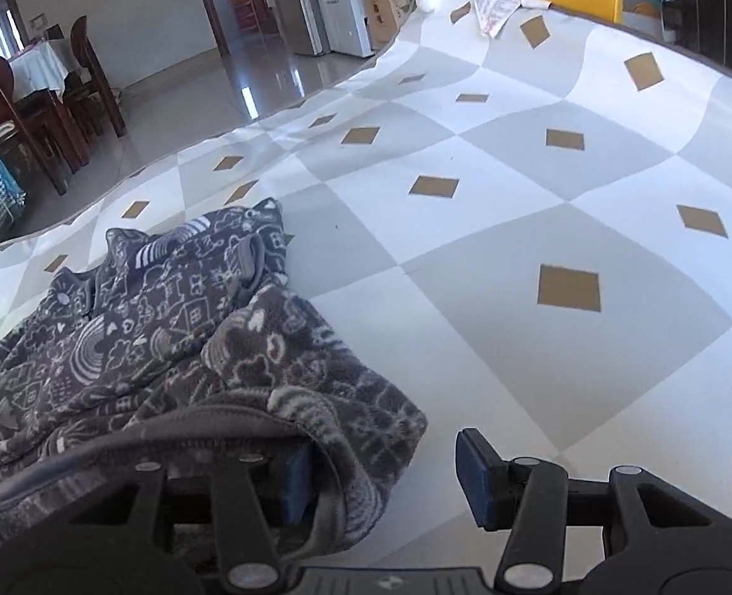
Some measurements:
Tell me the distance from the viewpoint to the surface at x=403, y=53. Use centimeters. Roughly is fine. 82 cm or so.
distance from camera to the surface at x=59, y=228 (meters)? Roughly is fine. That's 0.78 m.
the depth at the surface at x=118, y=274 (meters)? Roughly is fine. I'd estimate 0.40 m.
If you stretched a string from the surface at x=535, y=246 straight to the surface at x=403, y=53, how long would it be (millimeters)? I'd say 657 mm.
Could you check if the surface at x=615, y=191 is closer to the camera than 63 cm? Yes
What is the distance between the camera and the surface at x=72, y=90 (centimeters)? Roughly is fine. It's about 209 cm away.
